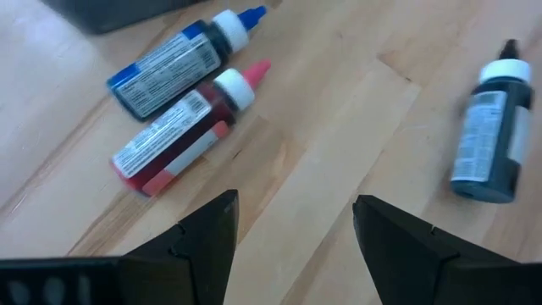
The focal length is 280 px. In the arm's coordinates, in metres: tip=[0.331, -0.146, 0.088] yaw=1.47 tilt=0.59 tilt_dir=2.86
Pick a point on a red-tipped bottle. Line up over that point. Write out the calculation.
Red-tipped bottle: at (196, 122)
Going straight down, the gripper lands at: (275, 210)
Gap right in the picture ≈ -0.050 m
Gap up in the picture ≈ 0.051 m
Picture right, in the arm's axes = (cos(yaw), sin(yaw)) = (cos(1.47), sin(1.47)) = (0.101, 0.995)
Picture up, in the arm's axes = (-sin(yaw), cos(yaw)) = (-0.995, 0.101)
Move = gap right · picture right + gap up · picture up = -0.050 · (0.101, 0.995) + 0.051 · (-0.995, 0.101) = (-0.056, -0.045) m
Target = tip + move = (0.331, -0.146) + (-0.056, -0.045) = (0.275, -0.191) m
Distance to move = √((-0.056)² + (-0.045)²) = 0.072 m
Lined up before moving (within 0.02 m)? 0.072 ≥ 0.02, so no
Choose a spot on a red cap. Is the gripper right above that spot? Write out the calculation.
Red cap: at (255, 73)
Going straight down, the gripper lands at: (275, 210)
Gap right in the picture ≈ -0.015 m
Gap up in the picture ≈ 0.090 m
Picture right, in the arm's axes = (cos(yaw), sin(yaw)) = (cos(1.47), sin(1.47)) = (0.101, 0.995)
Picture up, in the arm's axes = (-sin(yaw), cos(yaw)) = (-0.995, 0.101)
Move = gap right · picture right + gap up · picture up = -0.015 · (0.101, 0.995) + 0.090 · (-0.995, 0.101) = (-0.091, -0.006) m
Target = tip + move = (0.331, -0.146) + (-0.091, -0.006) = (0.240, -0.152) m
Distance to move = √((-0.091)² + (-0.006)²) = 0.091 m
Lined up (within 0.02 m)? 0.091 ≥ 0.02, so no
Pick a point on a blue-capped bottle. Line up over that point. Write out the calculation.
Blue-capped bottle: at (155, 80)
Going straight down, the gripper lands at: (275, 210)
Gap right in the picture ≈ -0.078 m
Gap up in the picture ≈ 0.080 m
Picture right, in the arm's axes = (cos(yaw), sin(yaw)) = (cos(1.47), sin(1.47)) = (0.101, 0.995)
Picture up, in the arm's axes = (-sin(yaw), cos(yaw)) = (-0.995, 0.101)
Move = gap right · picture right + gap up · picture up = -0.078 · (0.101, 0.995) + 0.080 · (-0.995, 0.101) = (-0.087, -0.070) m
Target = tip + move = (0.331, -0.146) + (-0.087, -0.070) = (0.244, -0.216) m
Distance to move = √((-0.087)² + (-0.070)²) = 0.112 m
Lined up before moving (within 0.02 m)? 0.112 ≥ 0.02, so no
